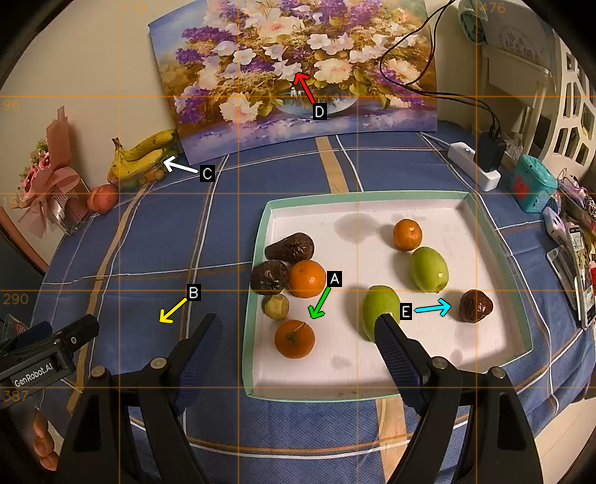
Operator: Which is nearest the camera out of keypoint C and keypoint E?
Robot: Keypoint E is in front.
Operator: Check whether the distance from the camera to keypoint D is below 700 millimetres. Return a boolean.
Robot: True
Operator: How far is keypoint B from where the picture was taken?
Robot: 240 millimetres.
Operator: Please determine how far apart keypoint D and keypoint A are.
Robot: Just about 420 millimetres.
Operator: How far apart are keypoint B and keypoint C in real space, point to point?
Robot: That's roughly 383 millimetres.
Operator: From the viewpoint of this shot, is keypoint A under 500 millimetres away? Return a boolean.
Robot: True
